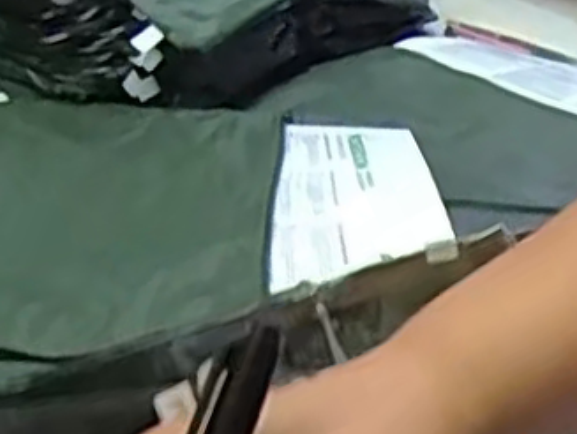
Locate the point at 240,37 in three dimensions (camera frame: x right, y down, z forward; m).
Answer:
(-0.029, -0.108, 0.653)

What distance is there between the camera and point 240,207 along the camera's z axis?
0.482 meters

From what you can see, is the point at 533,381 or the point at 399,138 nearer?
the point at 533,381

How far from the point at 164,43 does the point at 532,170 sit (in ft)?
0.695

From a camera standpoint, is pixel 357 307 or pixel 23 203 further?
pixel 23 203

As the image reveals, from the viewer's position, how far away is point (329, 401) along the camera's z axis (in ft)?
0.853

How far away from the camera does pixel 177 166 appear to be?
20.77 inches

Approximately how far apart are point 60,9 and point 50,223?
216 millimetres

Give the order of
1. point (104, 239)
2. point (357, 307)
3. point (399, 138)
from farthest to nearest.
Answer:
1. point (399, 138)
2. point (104, 239)
3. point (357, 307)

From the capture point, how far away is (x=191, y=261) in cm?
43.3

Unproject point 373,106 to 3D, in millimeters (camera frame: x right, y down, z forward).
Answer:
(51, -67, 660)

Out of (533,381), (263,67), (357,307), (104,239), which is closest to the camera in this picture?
(533,381)

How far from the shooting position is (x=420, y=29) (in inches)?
31.64

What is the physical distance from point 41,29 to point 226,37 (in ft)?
0.379

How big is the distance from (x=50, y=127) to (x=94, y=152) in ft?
0.145

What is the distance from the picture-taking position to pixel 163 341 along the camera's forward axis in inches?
12.37

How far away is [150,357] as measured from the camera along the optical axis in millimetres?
312

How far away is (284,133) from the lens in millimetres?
576

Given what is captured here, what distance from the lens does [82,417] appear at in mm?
299

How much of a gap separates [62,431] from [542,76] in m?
0.510

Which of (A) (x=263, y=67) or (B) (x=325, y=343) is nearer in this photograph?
(B) (x=325, y=343)

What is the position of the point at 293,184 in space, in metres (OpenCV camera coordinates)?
(0.002, -0.015, 0.511)

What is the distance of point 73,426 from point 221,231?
17.1 centimetres
